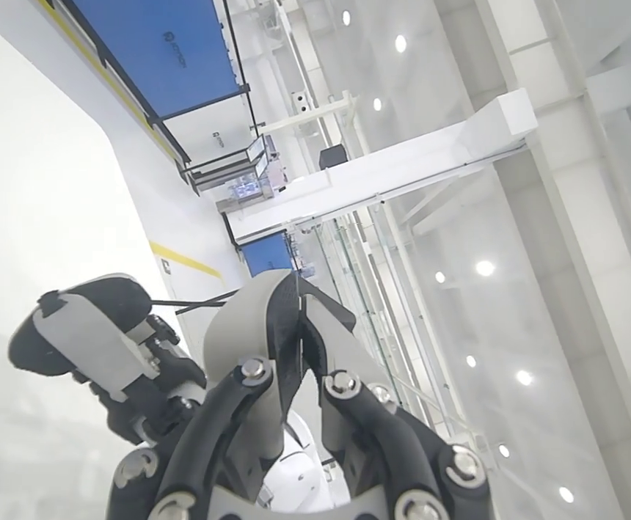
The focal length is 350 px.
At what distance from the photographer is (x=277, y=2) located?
4594 millimetres

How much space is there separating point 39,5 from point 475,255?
154.52 inches

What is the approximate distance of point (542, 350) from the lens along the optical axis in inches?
125.80

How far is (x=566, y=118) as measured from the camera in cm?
251.0

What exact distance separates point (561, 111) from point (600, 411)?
2.441m

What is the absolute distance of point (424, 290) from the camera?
4.845m

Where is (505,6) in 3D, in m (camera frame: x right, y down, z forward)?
(1.350, -1.802, 2.612)

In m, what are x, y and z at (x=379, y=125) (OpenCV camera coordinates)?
(0.821, -1.710, 4.564)

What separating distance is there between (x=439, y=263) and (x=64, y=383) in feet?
14.730

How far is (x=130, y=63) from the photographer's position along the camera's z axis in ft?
7.578

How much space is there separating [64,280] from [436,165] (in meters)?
3.386

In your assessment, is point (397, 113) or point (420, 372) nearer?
point (397, 113)

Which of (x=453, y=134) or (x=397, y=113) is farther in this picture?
(x=397, y=113)

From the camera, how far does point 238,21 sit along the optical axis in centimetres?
451.2

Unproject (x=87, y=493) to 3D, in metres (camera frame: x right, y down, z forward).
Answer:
(-0.205, 0.208, 0.263)

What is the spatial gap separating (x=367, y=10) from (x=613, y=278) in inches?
146.29

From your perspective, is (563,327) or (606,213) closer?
(606,213)

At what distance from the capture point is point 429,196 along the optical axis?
420.2cm

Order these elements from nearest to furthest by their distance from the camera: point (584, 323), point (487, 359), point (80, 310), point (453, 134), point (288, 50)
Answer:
point (80, 310) < point (584, 323) < point (453, 134) < point (487, 359) < point (288, 50)

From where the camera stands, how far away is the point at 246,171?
11.623 ft

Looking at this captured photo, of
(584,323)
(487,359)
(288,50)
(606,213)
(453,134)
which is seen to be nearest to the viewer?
(606,213)

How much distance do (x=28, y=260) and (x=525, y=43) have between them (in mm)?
3266

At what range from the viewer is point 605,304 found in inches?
92.36
